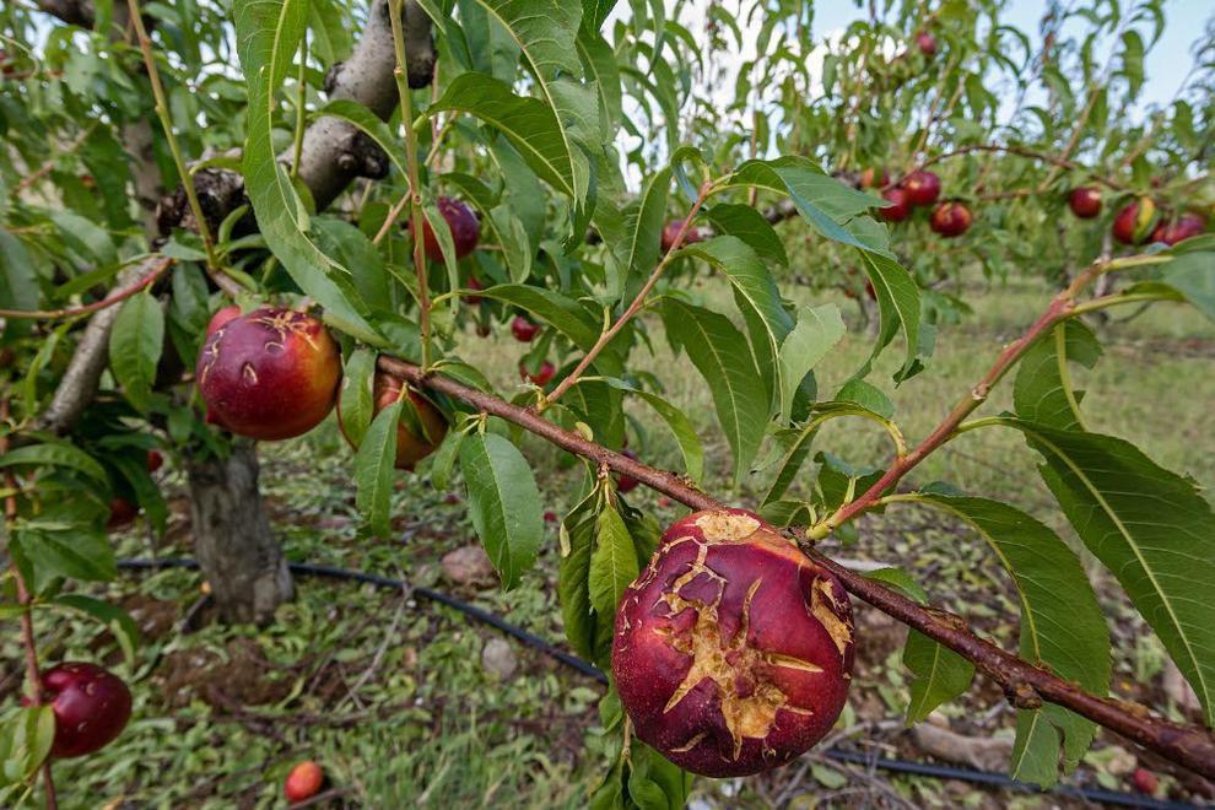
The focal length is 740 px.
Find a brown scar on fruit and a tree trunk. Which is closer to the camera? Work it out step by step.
Brown scar on fruit: at (718, 665), depth ≈ 18.5 cm
Tree trunk: at (236, 536), depth ≈ 85.3 cm
Compare the depths: 18.5 < 85.3
Closer to the camera: brown scar on fruit
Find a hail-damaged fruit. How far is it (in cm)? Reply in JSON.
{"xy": [732, 647], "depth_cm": 18.5}
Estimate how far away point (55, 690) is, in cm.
43.1
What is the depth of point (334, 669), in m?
0.829
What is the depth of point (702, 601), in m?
0.190
